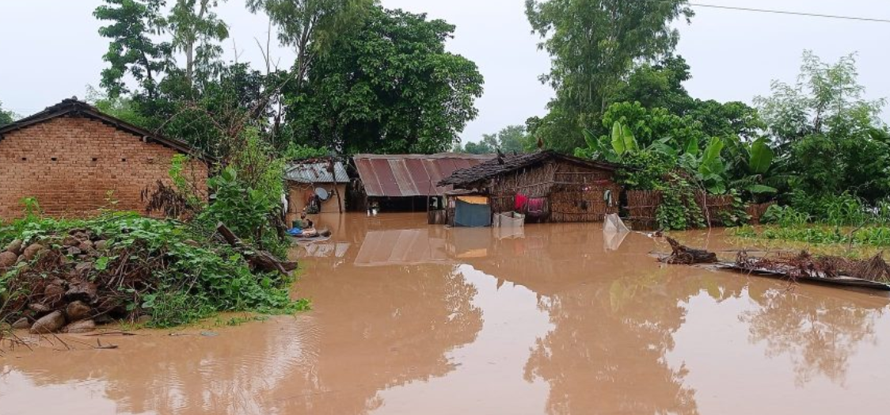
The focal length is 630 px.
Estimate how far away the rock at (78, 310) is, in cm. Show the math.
Edges: (65, 310), (91, 310)
Actual size ~ 29.8 cm
Apparent size = 91 - 65 = 26 px
Depth = focal length * actual size / apparent size = 630 * 29.8 / 26 = 722.1 cm
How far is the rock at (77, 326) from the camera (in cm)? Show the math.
Edges: (62, 329), (96, 326)
Actual size ~ 37.4 cm
Apparent size = sqrt((96 - 62)**2 + (329 - 326)**2) = 34 px
Depth = focal length * actual size / apparent size = 630 * 37.4 / 34 = 693.0 cm
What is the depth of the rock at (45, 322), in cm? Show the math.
Edges: (30, 333), (64, 316)
Actual size ~ 41.8 cm
Apparent size = sqrt((64 - 30)**2 + (333 - 316)**2) = 38 px
Depth = focal length * actual size / apparent size = 630 * 41.8 / 38 = 693.0 cm
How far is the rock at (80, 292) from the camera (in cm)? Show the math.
Edges: (64, 294), (96, 294)
Actual size ~ 36.5 cm
Apparent size = 96 - 64 = 32 px
Depth = focal length * actual size / apparent size = 630 * 36.5 / 32 = 718.6 cm
